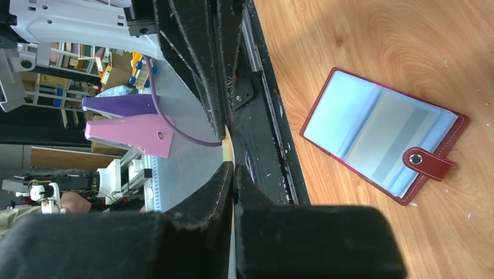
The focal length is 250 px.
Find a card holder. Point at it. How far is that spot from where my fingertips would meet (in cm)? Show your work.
Where the fingertips would meet: at (234, 168), depth ≈ 14.9 cm
Card holder: at (420, 118), depth ≈ 24.6 cm
Ahead = object depth − fingertip depth = 24.6 − 14.9 = 9.7 cm
Right of the fingertips ≈ 18.1 cm
Down from the fingertips ≈ -3.7 cm
Total distance = √(ahead² + right² + down²) = √(9.7² + 18.1² + (-3.7)²) = 20.9 cm
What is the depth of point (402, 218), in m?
0.258
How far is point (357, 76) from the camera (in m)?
0.302
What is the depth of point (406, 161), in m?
0.232
